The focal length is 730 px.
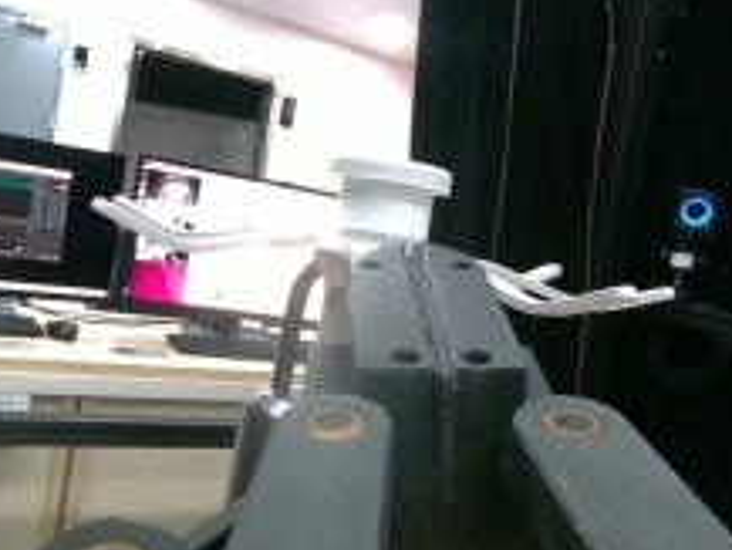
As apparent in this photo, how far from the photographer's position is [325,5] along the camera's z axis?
4.296 m

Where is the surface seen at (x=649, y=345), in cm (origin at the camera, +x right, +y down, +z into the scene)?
(55.4, 13.8, 145.5)

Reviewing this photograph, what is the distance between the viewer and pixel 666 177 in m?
1.430

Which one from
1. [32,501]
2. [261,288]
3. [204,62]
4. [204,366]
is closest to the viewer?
[32,501]

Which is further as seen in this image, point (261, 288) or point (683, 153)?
point (261, 288)

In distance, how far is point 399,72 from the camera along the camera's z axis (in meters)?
4.884

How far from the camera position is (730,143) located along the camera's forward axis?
1328 mm

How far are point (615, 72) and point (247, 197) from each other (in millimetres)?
850

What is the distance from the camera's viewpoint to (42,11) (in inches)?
150.59

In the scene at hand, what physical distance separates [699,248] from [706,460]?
1.269 feet

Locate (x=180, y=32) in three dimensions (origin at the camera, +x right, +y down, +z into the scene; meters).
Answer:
(-1.103, -1.443, 4.257)

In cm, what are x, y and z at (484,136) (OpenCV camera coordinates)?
(28.2, -33.3, 176.0)

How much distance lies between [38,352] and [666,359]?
1188 millimetres

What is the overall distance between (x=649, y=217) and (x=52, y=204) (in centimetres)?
123.5

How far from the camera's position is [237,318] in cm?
177.4

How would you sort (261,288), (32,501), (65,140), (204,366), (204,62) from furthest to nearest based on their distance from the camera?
(204,62), (65,140), (261,288), (204,366), (32,501)

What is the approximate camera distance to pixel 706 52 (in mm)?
1369

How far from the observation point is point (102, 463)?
1.399m

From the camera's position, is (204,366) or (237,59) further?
(237,59)

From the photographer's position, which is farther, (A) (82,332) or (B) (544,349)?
(A) (82,332)

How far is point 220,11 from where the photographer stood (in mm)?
4355

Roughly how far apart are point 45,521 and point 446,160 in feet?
4.049

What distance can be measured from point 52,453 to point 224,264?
0.592 meters
